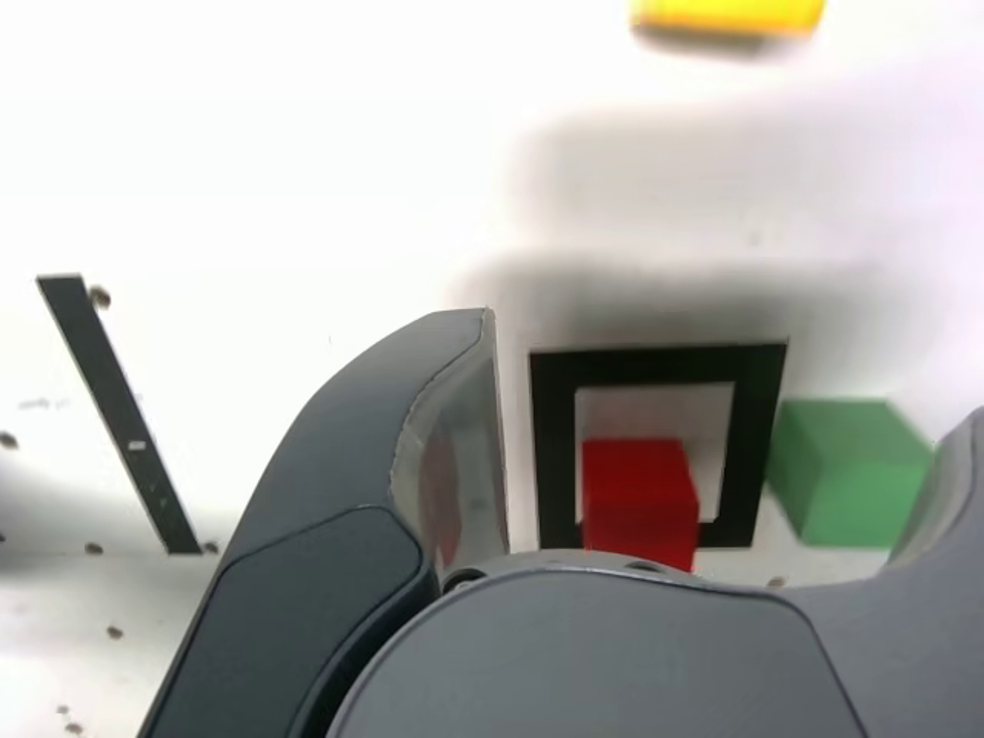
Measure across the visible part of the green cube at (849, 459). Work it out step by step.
Physical span ≈ 5.5 cm
Endpoints: (849, 400), (849, 546)
Span in the image = 546 − 400 = 146 px
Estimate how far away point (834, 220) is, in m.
0.20
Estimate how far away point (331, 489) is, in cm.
7.8
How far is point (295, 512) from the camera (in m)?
0.08
